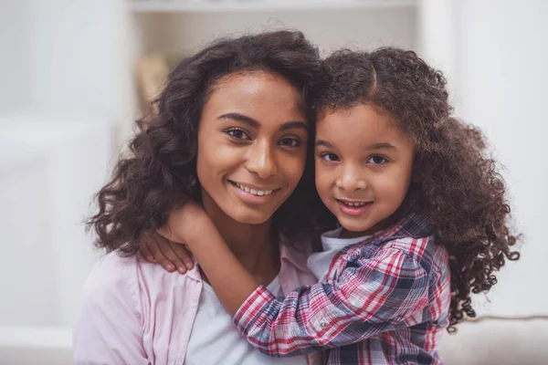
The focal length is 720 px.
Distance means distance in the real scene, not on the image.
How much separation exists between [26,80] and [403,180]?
2.31 metres

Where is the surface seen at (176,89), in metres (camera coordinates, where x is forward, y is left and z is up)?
(1.24, 0.17, 0.16)

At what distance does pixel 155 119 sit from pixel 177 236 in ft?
0.69

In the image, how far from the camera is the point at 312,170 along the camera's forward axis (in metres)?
1.31

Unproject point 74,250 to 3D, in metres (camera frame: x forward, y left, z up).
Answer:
(2.70, 0.74, -0.25)

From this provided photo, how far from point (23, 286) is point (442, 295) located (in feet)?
5.30

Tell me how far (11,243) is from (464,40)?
6.04 feet

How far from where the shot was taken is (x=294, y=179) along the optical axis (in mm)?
1213

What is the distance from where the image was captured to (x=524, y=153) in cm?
274

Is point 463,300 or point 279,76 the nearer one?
point 279,76

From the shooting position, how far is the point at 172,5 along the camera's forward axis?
3129 millimetres

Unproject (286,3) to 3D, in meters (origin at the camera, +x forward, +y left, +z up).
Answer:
(3.10, -0.05, 0.77)

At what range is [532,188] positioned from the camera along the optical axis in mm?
2721

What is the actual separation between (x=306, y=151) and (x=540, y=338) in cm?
66

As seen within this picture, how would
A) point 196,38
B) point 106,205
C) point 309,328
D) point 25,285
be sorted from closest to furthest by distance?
point 309,328
point 106,205
point 25,285
point 196,38

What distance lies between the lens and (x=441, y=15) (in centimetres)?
282

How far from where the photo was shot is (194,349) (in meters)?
1.21

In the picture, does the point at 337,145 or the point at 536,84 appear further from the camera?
the point at 536,84

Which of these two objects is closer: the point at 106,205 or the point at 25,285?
the point at 106,205

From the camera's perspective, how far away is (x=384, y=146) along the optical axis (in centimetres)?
115

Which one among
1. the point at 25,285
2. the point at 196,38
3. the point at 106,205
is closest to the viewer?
the point at 106,205

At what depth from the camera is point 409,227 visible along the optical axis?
121 cm

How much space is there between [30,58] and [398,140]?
2308 mm
